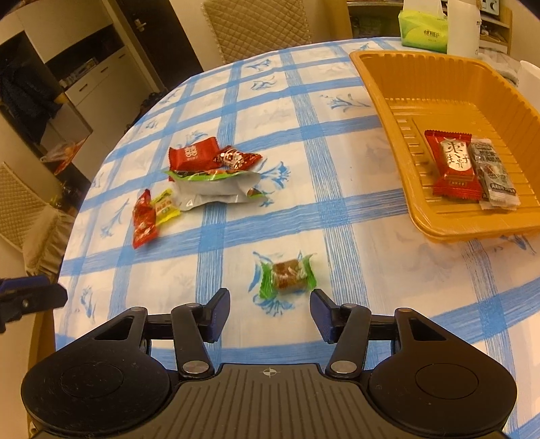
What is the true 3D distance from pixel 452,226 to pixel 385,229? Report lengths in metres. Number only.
0.080
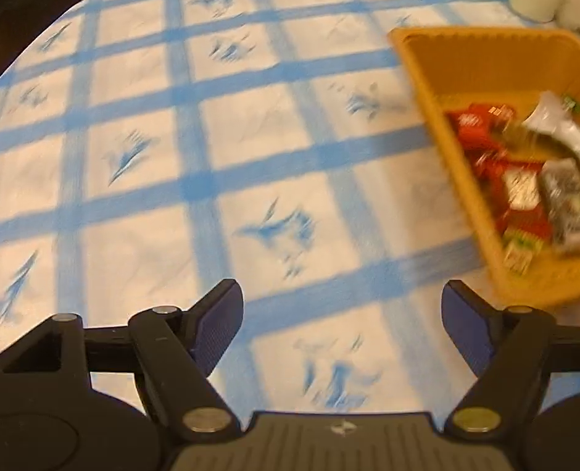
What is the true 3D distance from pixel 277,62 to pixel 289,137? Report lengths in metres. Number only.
0.111
